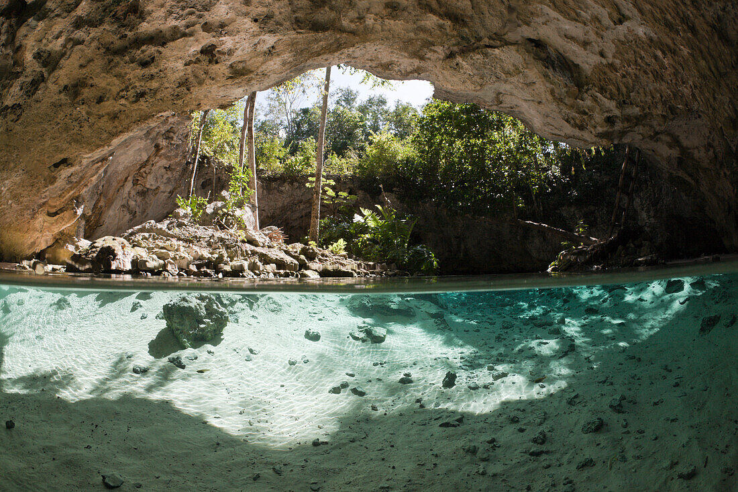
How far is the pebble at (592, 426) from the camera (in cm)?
468.0
